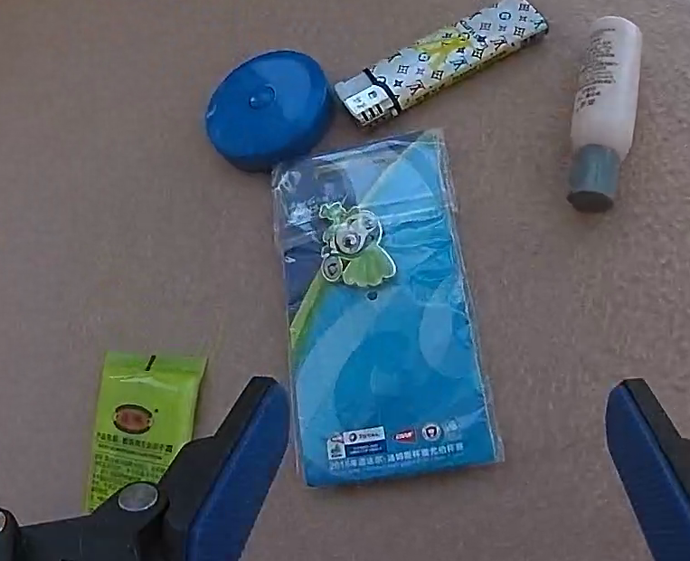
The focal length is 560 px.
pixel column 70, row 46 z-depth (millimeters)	283
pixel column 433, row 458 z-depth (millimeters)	149
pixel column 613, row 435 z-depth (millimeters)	100
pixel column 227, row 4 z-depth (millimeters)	249
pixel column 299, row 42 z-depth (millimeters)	224
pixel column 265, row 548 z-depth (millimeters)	160
